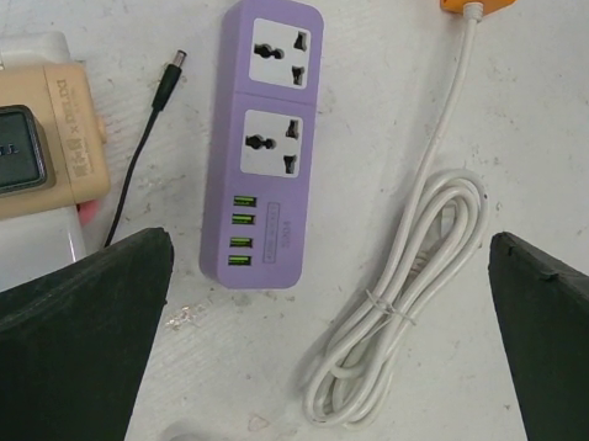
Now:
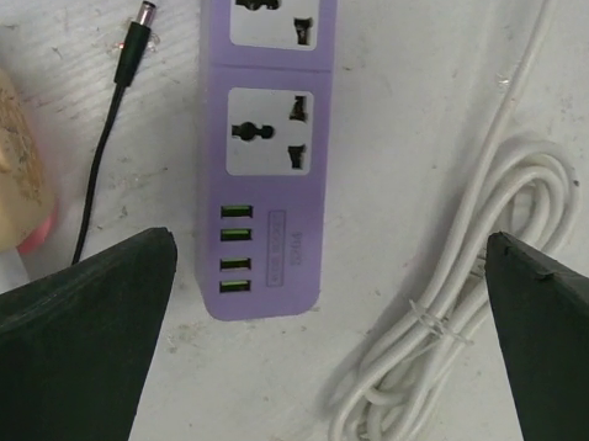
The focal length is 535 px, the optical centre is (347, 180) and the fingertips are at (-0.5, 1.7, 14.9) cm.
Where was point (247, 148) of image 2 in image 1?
[255, 154]
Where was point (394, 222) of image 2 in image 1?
[352, 232]
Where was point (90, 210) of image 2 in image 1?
[122, 205]
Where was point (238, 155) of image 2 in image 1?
[249, 158]
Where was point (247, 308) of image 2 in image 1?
[248, 279]
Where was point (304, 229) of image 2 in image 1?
[293, 219]
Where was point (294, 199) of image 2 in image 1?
[286, 195]
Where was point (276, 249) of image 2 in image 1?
[272, 233]
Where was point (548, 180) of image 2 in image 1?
[467, 197]
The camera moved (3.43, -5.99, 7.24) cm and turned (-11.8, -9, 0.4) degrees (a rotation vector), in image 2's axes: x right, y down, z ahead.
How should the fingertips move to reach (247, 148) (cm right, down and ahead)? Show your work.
In image 1: (255, 154)
Lens distortion: small
Without the rotation = (255, 154) rotated by (11.8, 9, -0.4) degrees = (338, 42)
Shift in y = 42 - 148 = -106 px
Pixels from centre = 42 - 180 = -138 px
Depth = (focal length * move down - pixels from centre * move ahead) / shift = (535 * (-5.99) - (-138) * 7.24) / (-106) = (-3204.65 - (-999.12)) / (-106) = -2205.53 / (-106) = 20.8 cm
Right of the camera = (x - centre x) * depth / focal length = (247 - 347) * 20.8 / 535 = -3.9 cm
Down from the camera = (y - centre y) * depth / focal length = (148 - 180) * 20.8 / 535 = -1.2 cm
From the fingertips = (right, down, depth) - fingertips = (-3.9, -1.2, 20.8) - (-0.5, 1.7, 14.9) = (-3.4, -2.9, 5.9) cm
If I closed now, would that point be between the fingertips? no
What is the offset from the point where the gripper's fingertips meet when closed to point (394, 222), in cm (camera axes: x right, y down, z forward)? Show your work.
In image 1: (352, 232)
Lens distortion: small
Without the rotation = (352, 232) rotated by (11.8, 9, -0.4) degrees = (437, 121)
Shift in y = 121 - 222 = -101 px
Pixels from centre = 121 - 180 = -59 px
Depth = (focal length * move down - pixels from centre * move ahead) / shift = (535 * (-5.99) - (-59) * 7.24) / (-101) = (-3204.65 - (-427.16)) / (-101) = -2777.49 / (-101) = 27.5 cm
Right of the camera = (x - centre x) * depth / focal length = (394 - 347) * 27.5 / 535 = 2.4 cm
Down from the camera = (y - centre y) * depth / focal length = (222 - 180) * 27.5 / 535 = 2.2 cm
From the fingertips = (right, down, depth) - fingertips = (2.4, 2.2, 27.5) - (-0.5, 1.7, 14.9) = (2.9, 0.5, 12.6) cm
If I closed now, would that point be between the fingertips? no
